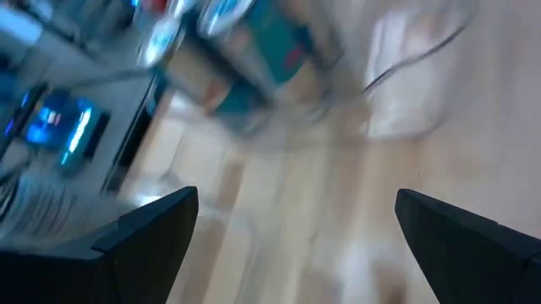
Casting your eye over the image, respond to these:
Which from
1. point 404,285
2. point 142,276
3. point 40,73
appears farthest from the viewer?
point 40,73

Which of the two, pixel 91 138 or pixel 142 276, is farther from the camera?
pixel 91 138

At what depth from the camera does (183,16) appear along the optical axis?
0.225 meters

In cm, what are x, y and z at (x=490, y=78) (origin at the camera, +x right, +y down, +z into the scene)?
(17.7, -6.3, 22.1)

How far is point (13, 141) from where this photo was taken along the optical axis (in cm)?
251.2

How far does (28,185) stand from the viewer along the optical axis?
208mm

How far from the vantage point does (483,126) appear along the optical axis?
8.28 inches

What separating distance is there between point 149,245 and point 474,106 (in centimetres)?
25.2

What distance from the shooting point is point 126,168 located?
0.429 meters

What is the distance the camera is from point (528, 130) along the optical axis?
0.639ft

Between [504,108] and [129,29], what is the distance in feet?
12.294

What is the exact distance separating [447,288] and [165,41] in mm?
240

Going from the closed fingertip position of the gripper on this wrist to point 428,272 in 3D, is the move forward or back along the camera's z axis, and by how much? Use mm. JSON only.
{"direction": "back", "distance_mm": 21}

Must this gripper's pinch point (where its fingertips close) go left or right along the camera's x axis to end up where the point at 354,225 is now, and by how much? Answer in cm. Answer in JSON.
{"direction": "right", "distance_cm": 5.8}

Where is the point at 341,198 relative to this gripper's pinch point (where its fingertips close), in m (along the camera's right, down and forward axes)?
(0.051, 0.020, 0.134)

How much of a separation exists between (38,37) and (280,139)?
4.380m

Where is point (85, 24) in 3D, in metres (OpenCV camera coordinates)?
(-2.103, -1.457, 3.036)

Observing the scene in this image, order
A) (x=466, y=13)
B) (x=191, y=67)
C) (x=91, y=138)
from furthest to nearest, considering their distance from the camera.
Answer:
(x=91, y=138), (x=466, y=13), (x=191, y=67)

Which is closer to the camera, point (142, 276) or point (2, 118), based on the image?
point (142, 276)

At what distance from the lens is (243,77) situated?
273 mm

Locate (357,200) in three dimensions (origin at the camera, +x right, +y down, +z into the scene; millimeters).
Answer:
(73, 40, 237)

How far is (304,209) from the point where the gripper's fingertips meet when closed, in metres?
0.153

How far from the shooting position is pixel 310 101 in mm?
258

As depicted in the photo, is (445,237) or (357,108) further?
(357,108)

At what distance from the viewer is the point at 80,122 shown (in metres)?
2.678

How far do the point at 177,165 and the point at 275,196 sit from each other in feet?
0.546

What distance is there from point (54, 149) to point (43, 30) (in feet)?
5.182
